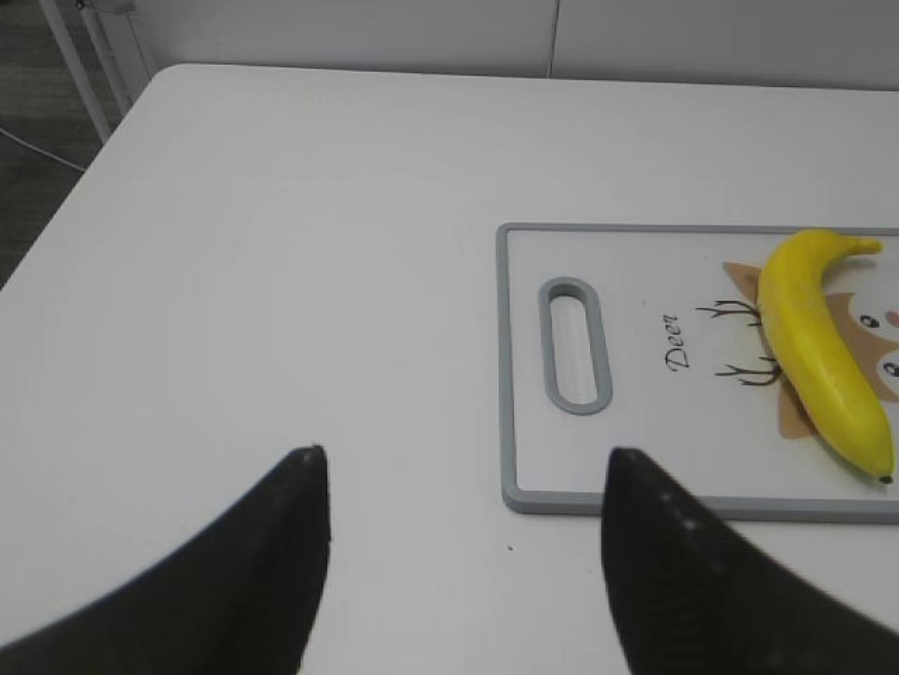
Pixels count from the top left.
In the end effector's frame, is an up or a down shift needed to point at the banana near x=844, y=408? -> Down.
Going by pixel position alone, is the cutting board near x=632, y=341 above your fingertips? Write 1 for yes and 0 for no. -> 1.
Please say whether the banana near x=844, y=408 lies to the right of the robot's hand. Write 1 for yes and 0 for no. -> 1
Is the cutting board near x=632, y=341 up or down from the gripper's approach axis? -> Down.
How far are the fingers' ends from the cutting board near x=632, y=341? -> 34.6cm.
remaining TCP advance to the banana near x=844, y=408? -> 23.6cm.
